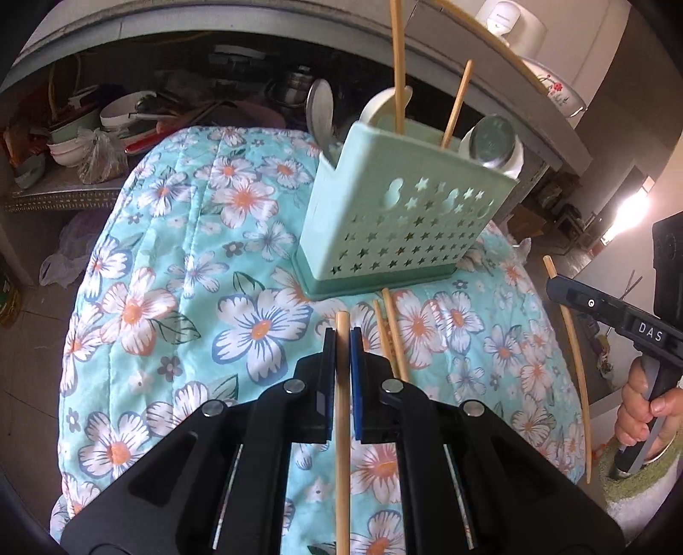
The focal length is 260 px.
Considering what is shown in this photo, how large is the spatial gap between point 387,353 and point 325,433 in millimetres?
143

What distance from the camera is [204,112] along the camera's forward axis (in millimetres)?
411

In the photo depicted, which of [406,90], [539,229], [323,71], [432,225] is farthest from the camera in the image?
[539,229]

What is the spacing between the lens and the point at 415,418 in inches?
2.51

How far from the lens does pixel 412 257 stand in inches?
9.26

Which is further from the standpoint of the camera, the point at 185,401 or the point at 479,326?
the point at 479,326

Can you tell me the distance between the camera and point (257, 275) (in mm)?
205

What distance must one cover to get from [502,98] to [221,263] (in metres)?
0.453

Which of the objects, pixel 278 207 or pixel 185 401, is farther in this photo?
pixel 278 207

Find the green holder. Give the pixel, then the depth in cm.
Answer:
(396, 222), 18.8 cm

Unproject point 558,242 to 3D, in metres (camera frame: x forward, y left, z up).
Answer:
(2.584, -2.843, 0.381)

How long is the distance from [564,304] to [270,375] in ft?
0.727

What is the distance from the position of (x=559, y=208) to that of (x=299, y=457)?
483.5 cm

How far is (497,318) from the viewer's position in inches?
10.82

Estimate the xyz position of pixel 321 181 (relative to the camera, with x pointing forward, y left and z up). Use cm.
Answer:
(17.6, 1.5, 6.3)

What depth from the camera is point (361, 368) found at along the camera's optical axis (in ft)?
0.293

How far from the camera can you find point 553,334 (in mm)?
306

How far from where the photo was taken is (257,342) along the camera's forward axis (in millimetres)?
173
